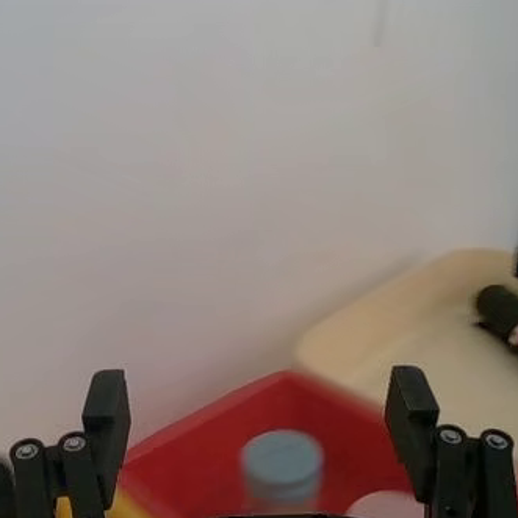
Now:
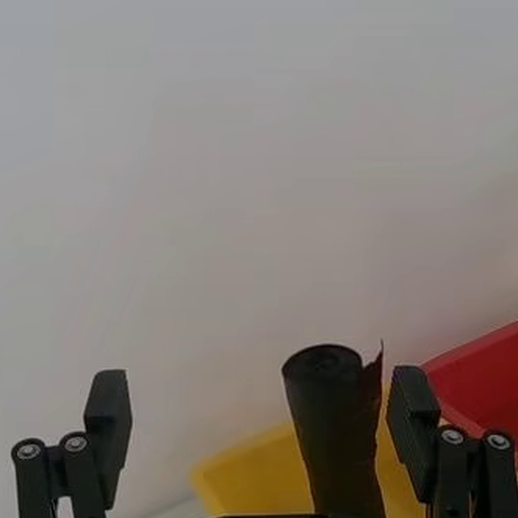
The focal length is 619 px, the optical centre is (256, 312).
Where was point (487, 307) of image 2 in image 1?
[210, 371]
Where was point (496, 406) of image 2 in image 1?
[218, 488]
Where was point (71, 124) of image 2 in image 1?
out of view
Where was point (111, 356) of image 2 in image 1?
out of view
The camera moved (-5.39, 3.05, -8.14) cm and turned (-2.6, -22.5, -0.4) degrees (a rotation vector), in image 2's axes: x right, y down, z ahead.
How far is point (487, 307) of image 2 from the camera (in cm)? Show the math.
Match in image 1: (210, 371)
Lens distortion: small
With the camera's turn undone = (210, 371) rotated by (2.6, 22.5, 0.4) degrees = (460, 345)
Disparity in y = 345 − 307 = 38 px
Pixels from centre = 345 − 312 = 33 px
Depth = (focal length × move down − pixels from centre × move ahead) / disparity = (619 × 3.05 − 33 × (-8.14)) / 38 = (1887.95 − (-268.62)) / 38 = 2156.57 / 38 = 56.8 cm
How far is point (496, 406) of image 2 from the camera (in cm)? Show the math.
Match in image 1: (218, 488)
Lens distortion: small
With the camera's turn undone = (218, 488) rotated by (2.6, 22.5, 0.4) degrees = (467, 467)
Disparity in y = 467 − 406 = 61 px
Pixels from centre = 467 − 312 = 155 px
Depth = (focal length × move down − pixels from centre × move ahead) / disparity = (619 × 3.05 − 155 × (-8.14)) / 61 = (1887.95 − (-1261.7)) / 61 = 3149.65 / 61 = 51.6 cm
